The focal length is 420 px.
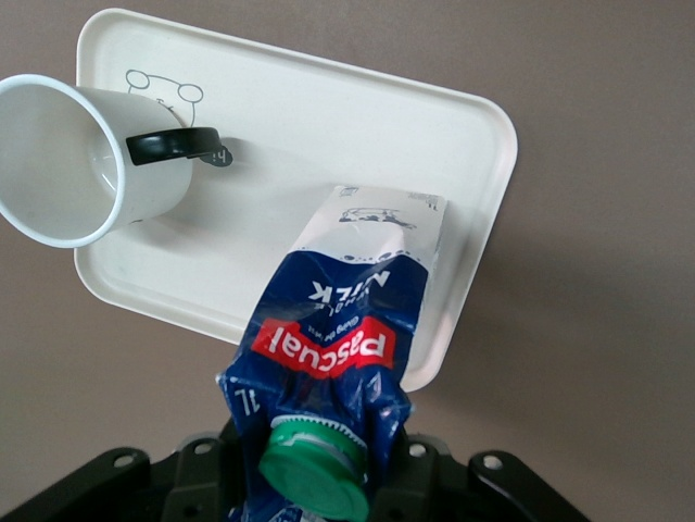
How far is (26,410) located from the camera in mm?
426

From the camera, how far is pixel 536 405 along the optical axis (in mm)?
323

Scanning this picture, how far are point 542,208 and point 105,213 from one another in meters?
0.304

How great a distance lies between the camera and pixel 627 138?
259 mm

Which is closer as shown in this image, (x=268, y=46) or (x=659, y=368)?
(x=268, y=46)

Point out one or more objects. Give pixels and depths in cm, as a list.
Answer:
- carton [348,315]: 13.1 cm

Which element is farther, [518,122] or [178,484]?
[518,122]

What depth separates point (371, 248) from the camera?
0.168 meters

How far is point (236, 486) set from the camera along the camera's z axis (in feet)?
0.397

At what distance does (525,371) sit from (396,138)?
197 millimetres

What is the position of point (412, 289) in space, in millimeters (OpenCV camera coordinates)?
(21, 9, 144)

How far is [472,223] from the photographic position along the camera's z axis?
11.34 inches

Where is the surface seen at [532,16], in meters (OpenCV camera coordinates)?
(0.109, -0.147, 0.249)

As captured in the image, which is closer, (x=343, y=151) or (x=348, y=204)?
(x=348, y=204)

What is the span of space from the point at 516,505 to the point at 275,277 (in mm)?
97

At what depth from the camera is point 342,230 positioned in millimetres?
182

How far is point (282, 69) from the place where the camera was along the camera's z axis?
11.07 inches

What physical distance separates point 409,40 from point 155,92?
0.600 ft
